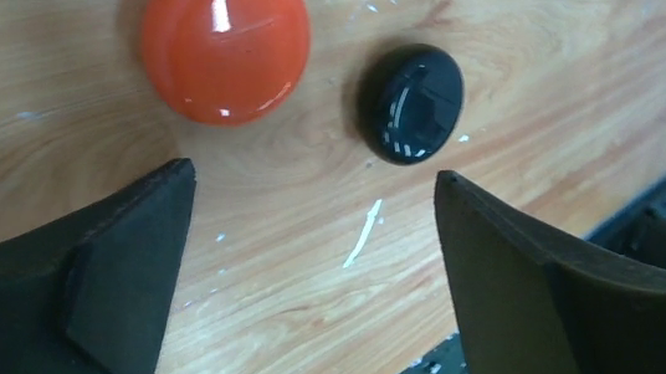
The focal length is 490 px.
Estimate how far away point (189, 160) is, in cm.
15.3
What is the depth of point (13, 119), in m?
0.121
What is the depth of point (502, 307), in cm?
9.4
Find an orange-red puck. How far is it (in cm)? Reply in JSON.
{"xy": [226, 34], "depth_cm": 12.7}
